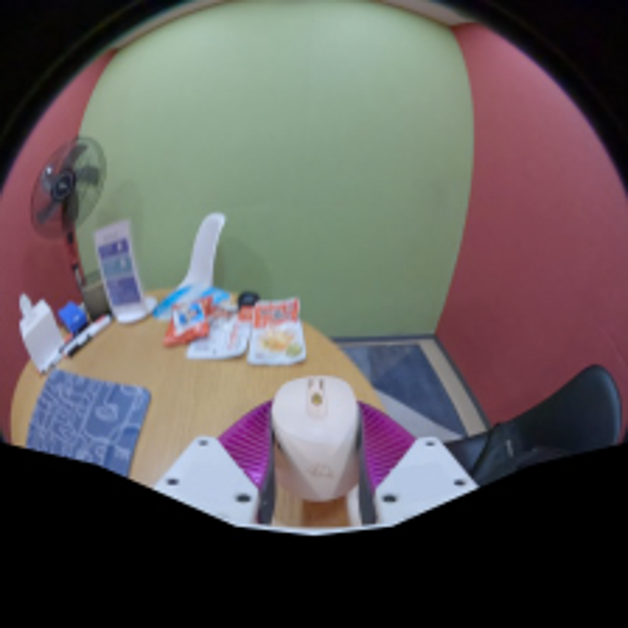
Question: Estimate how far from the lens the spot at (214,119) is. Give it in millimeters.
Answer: 778 mm from the camera.

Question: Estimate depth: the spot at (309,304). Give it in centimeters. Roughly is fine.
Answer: The camera is 136 cm from the spot at (309,304).

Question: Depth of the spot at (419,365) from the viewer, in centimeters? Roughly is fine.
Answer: It's about 140 cm away.

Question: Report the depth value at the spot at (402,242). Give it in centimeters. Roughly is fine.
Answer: The spot at (402,242) sits about 121 cm away.

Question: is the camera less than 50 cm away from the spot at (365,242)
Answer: No

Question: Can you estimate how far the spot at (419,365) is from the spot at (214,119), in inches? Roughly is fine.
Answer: That's roughly 69 in.

